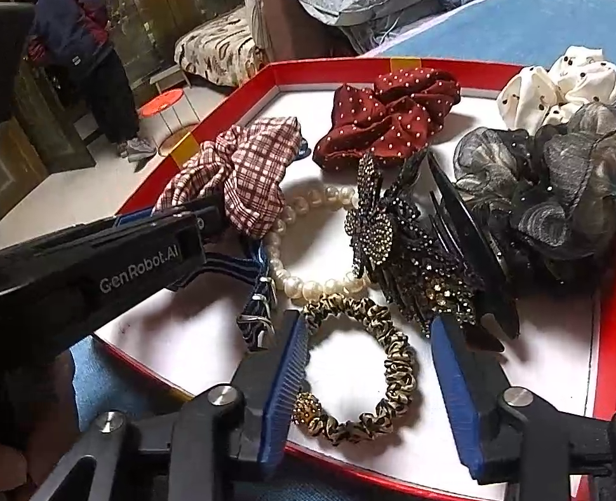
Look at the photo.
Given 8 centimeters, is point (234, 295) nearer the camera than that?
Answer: nope
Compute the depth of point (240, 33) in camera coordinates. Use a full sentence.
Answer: Looking through the camera, point (240, 33) is about 213.0 centimeters away.
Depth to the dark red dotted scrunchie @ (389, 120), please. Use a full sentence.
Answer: Seen from the camera, the dark red dotted scrunchie @ (389, 120) lies at a depth of 20.0 centimeters.
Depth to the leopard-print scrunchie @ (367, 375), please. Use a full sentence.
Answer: Relative to the camera, the leopard-print scrunchie @ (367, 375) sits at a depth of 14.4 centimeters.
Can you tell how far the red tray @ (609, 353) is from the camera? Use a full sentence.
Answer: The camera is separated from the red tray @ (609, 353) by 10.5 centimeters.
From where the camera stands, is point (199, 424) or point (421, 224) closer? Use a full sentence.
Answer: Of point (199, 424) and point (421, 224), the one in front from the camera's view is point (199, 424).
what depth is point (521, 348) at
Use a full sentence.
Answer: Along the camera's viewing axis, point (521, 348) is 13.1 centimeters out.
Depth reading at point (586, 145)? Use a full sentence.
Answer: In camera coordinates, point (586, 145) has a depth of 10.4 centimeters.
